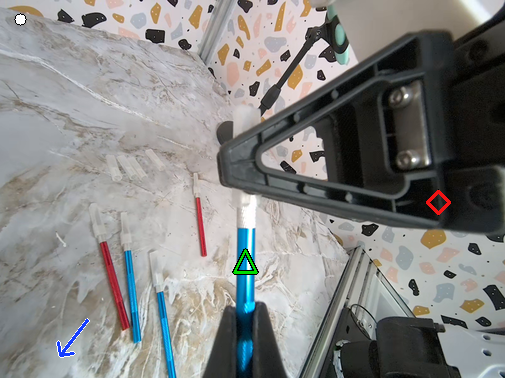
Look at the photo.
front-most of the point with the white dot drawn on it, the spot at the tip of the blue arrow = the spot at the tip of the blue arrow
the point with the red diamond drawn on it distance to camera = 8.3 centimeters
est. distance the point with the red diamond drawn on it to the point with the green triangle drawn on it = 7.5 centimeters
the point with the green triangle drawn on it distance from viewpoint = 8.9 centimeters
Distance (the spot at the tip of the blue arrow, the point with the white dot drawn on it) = 48.5 centimeters
